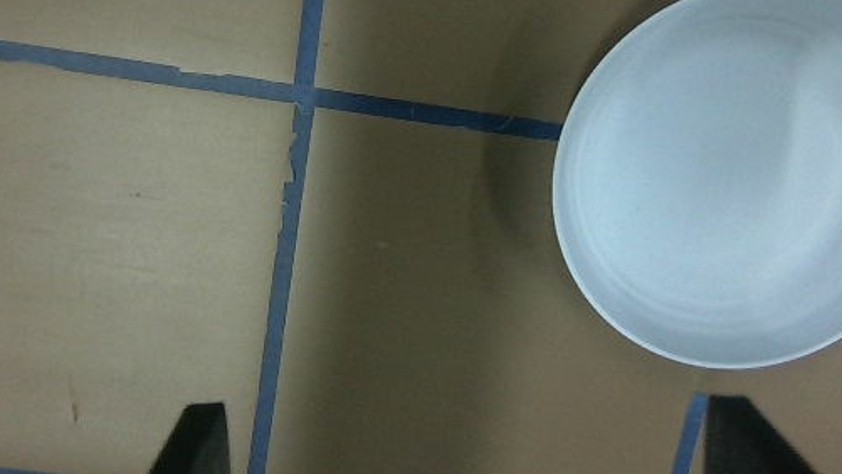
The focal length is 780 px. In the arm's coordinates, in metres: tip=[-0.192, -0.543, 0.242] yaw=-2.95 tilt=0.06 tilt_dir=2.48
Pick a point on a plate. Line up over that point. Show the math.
Plate: pixel (742, 173)
Spot straight below the gripper: (407, 169)
Offset right in the image ~ 0.178 m
Offset up in the image ~ -0.009 m
Image right, in the arm's axes = (cos(yaw), sin(yaw)) = (cos(-2.95), sin(-2.95)) = (-0.982, -0.190)
Image up, in the arm's axes = (-sin(yaw), cos(yaw)) = (0.190, -0.982)
Move = offset right * image right + offset up * image up = 0.178 * (-0.982, -0.190) + (-0.009) * (0.190, -0.982) = (-0.177, -0.025) m
New position = tip + move = (-0.192, -0.543) + (-0.177, -0.025) = (-0.369, -0.568) m
Length of the move = sqrt((-0.177)**2 + (-0.025)**2) = 0.179 m
Lined up before moving (within 0.02 m)? 0.179 >= 0.02, so no
